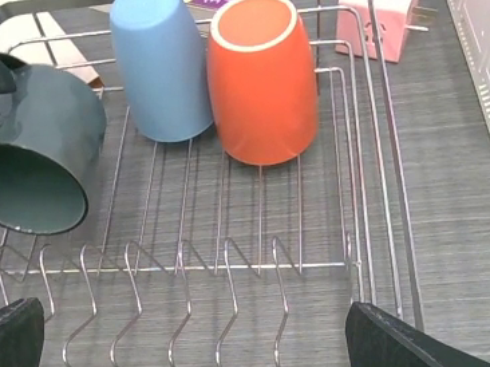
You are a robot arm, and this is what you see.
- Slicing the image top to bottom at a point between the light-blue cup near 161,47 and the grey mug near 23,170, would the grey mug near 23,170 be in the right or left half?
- left
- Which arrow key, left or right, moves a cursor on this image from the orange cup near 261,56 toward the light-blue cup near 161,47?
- left
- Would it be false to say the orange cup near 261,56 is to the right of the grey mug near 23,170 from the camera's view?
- no
